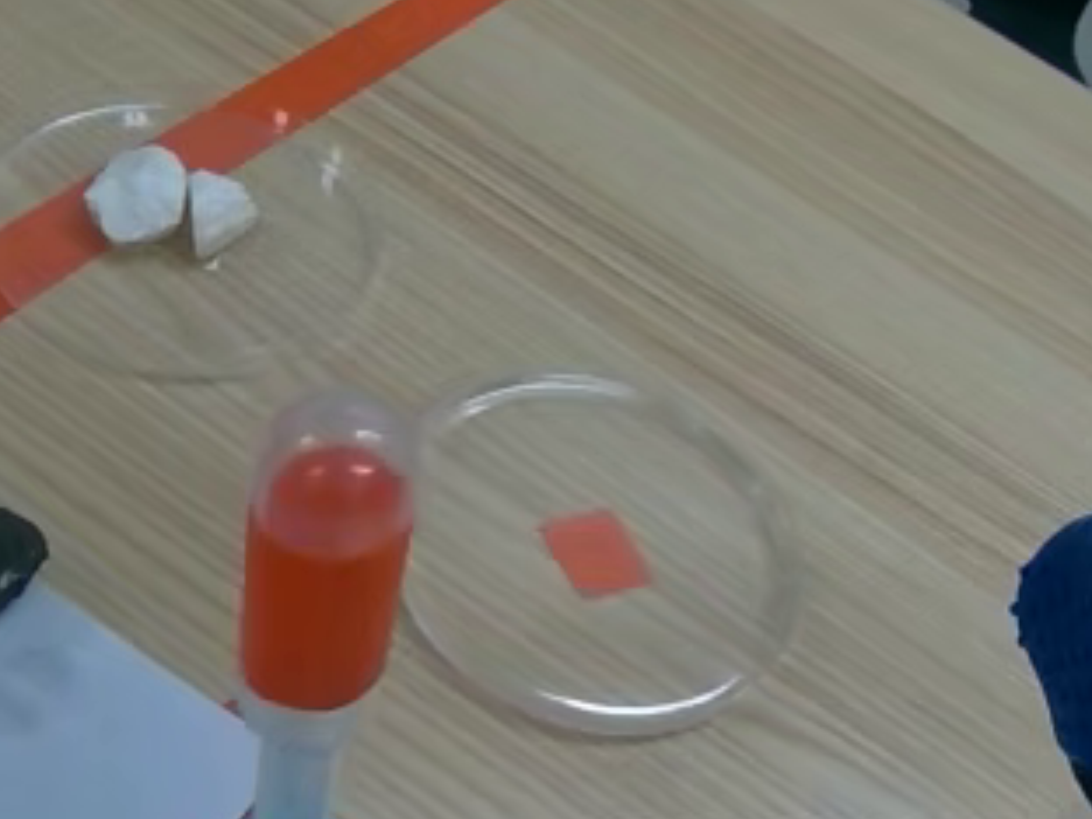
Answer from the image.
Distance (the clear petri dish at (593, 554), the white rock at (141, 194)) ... 13 centimetres
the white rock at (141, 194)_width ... 2 centimetres
